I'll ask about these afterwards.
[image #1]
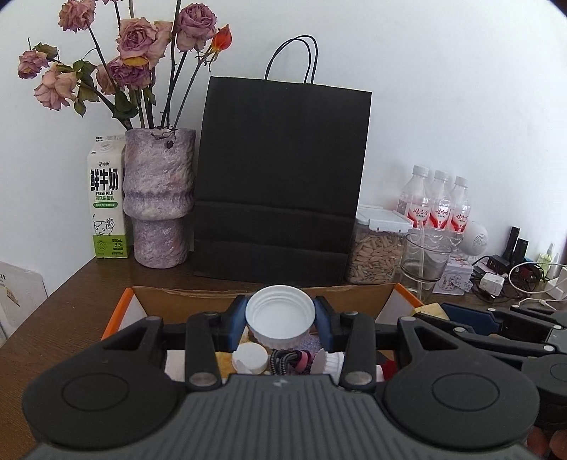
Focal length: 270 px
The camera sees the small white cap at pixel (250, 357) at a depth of 19.5 cm.
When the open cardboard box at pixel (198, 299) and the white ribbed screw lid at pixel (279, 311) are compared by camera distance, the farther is the open cardboard box.
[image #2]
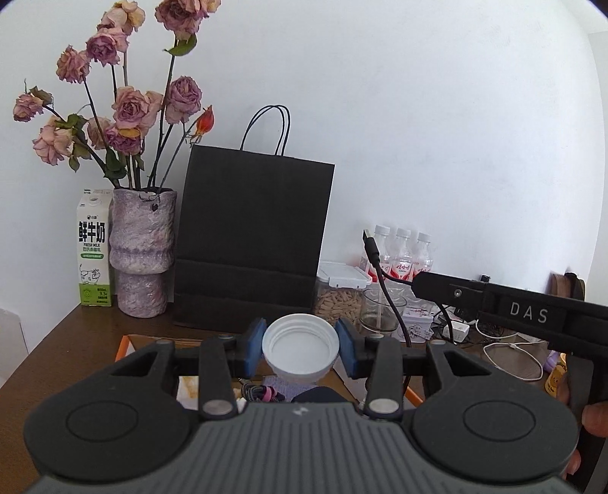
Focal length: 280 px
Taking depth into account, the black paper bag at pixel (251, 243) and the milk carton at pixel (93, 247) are 31.7 cm apart.
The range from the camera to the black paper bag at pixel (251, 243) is 48.7 cm.
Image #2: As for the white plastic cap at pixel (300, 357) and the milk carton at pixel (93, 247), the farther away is the milk carton.
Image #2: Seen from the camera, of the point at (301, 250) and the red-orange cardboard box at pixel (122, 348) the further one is the point at (301, 250).
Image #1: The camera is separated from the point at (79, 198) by 48.9 cm.
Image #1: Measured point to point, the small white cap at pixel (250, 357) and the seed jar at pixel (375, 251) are 31.7 cm apart.
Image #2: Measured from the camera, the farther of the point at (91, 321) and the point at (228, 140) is the point at (228, 140).
